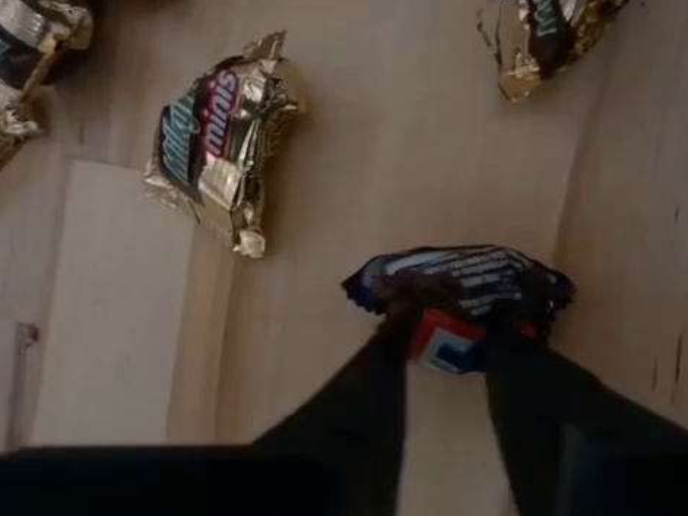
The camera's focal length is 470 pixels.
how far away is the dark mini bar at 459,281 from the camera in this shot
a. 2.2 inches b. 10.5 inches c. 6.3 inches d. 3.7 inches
d
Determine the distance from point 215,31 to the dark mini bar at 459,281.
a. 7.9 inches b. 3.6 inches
b
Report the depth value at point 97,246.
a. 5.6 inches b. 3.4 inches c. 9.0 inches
a
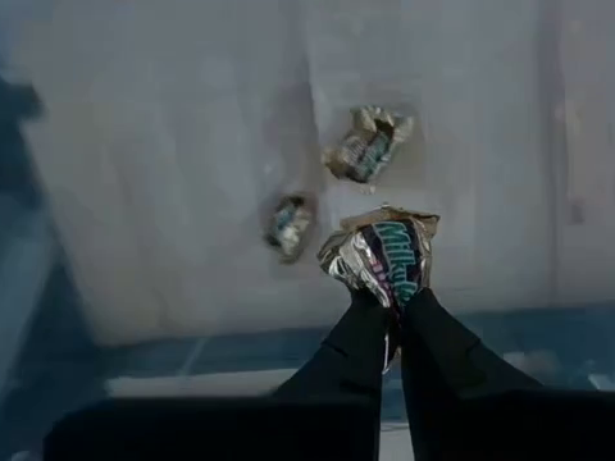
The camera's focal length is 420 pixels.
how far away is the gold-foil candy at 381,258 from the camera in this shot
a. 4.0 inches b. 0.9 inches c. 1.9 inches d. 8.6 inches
a
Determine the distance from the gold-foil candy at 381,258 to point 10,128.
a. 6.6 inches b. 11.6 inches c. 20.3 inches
b
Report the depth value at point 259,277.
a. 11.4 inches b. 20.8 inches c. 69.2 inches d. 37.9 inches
a
